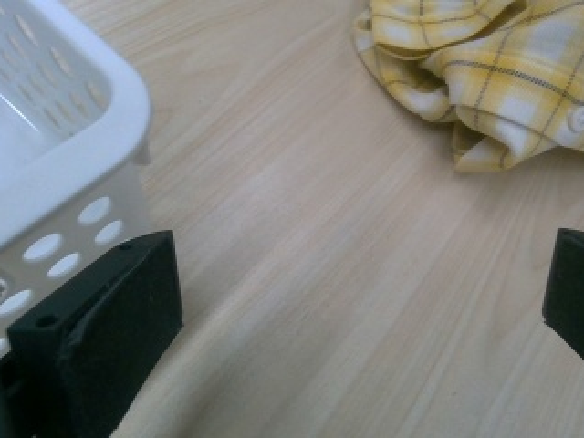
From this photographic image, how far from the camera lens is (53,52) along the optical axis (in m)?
0.101

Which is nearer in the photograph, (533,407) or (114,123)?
(114,123)

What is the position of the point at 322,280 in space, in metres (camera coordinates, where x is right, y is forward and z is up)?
(0.012, 0.152, -0.024)

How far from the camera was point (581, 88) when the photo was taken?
14.2cm

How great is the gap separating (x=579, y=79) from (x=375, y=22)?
96 mm

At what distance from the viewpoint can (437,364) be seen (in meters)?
0.144

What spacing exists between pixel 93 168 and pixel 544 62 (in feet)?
0.500

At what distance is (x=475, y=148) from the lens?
6.47 inches

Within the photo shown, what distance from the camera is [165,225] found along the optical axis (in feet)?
0.500

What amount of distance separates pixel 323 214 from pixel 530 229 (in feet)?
0.325

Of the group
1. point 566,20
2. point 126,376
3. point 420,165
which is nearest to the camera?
point 126,376

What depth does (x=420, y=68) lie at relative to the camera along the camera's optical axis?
20.2 cm

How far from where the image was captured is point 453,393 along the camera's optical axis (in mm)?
140

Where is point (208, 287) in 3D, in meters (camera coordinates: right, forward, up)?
(-0.030, 0.145, -0.025)

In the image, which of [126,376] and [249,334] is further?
[249,334]

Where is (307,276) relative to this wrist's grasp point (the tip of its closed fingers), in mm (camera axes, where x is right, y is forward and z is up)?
(-13, 41, -16)

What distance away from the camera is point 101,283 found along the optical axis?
0.070m

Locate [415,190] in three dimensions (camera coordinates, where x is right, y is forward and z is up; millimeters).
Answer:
(56, 177, 13)

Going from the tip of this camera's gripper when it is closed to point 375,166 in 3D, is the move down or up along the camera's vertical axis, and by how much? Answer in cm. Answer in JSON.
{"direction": "up", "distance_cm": 3.0}

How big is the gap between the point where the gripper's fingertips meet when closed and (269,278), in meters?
0.050

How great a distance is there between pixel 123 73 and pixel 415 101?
0.140m

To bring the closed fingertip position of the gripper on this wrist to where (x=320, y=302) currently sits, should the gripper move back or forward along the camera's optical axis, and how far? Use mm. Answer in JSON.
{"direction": "forward", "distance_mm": 37}

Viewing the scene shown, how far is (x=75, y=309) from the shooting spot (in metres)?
0.063

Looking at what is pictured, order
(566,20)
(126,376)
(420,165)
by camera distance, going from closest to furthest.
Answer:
1. (126,376)
2. (566,20)
3. (420,165)

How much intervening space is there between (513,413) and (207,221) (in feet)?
0.445

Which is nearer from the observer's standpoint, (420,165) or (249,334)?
(249,334)

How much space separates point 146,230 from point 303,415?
0.078m
